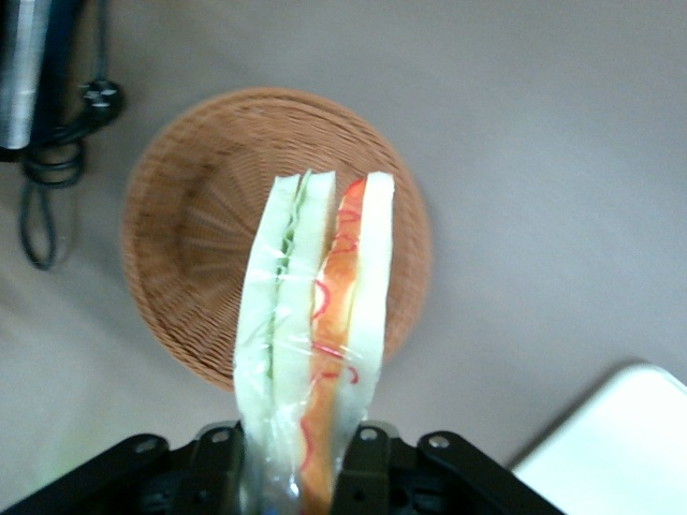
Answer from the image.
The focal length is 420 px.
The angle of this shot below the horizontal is 77 degrees.
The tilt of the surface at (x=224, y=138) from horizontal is 50 degrees.
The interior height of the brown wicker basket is 48mm.
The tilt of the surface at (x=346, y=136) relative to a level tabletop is 50 degrees.
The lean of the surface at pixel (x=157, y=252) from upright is 31 degrees.
